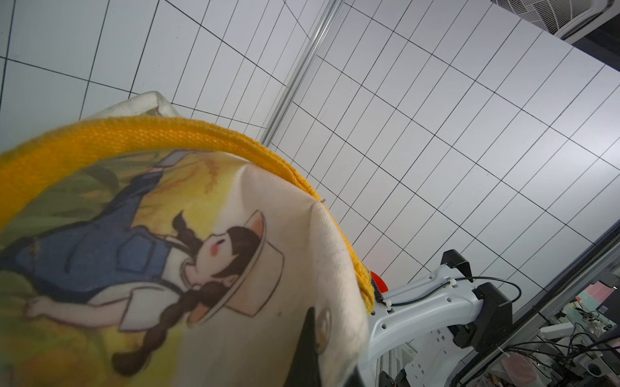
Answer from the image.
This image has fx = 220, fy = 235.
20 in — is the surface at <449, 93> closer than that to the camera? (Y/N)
N
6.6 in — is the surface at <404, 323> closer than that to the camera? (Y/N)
N
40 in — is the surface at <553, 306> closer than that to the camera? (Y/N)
Y
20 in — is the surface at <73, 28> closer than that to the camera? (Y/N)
Y
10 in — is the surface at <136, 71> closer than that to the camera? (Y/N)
N
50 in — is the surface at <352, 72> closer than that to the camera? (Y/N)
Y
